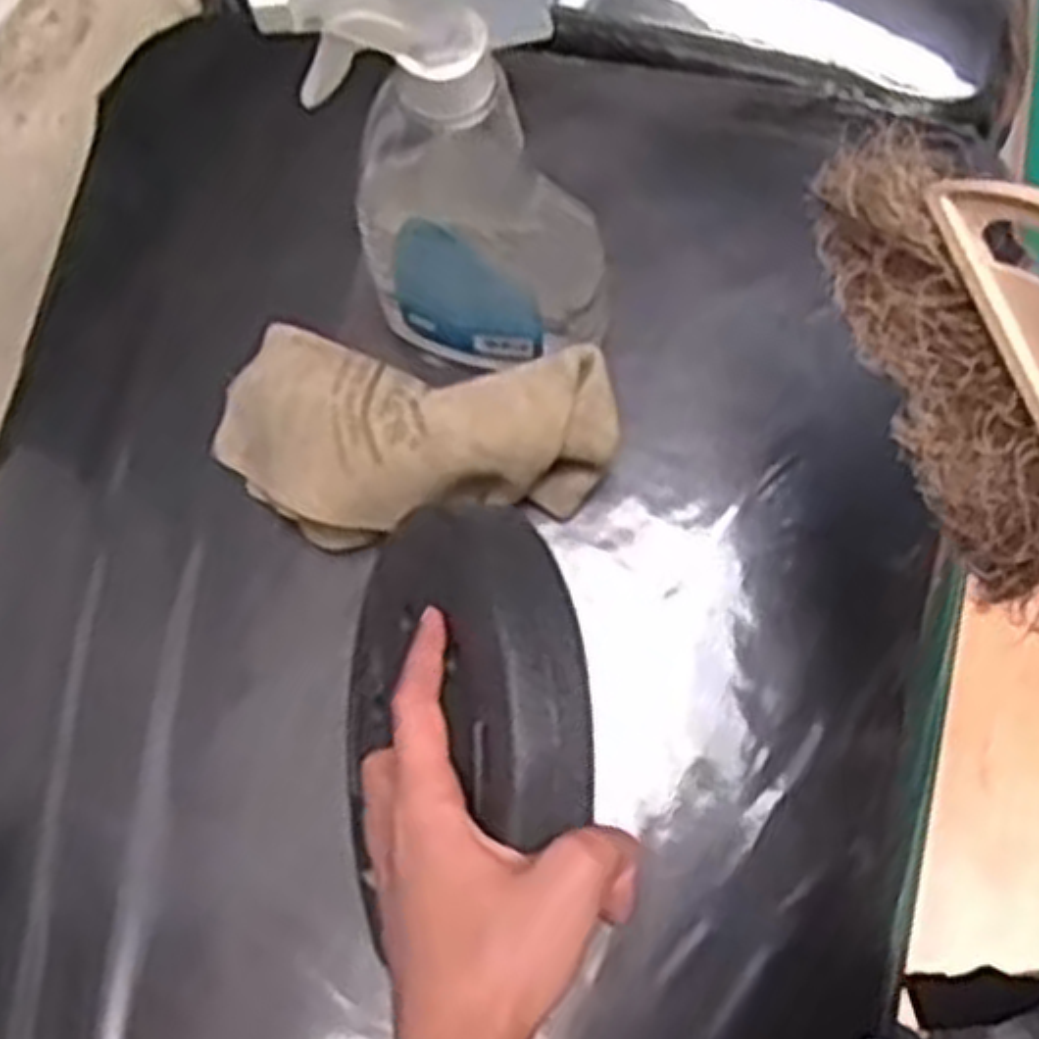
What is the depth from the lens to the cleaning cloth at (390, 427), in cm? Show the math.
Edges: (213, 435), (613, 461)
Physical span across the view ~ 16.6 cm
Apparent span = sqrt((613 - 213)**2 + (461 - 435)**2) = 401 px
Focal length ~ 1430 px
Distance from the camera = focal length * physical span / apparent span = 1430 * 16.6 / 401 = 59.2 cm
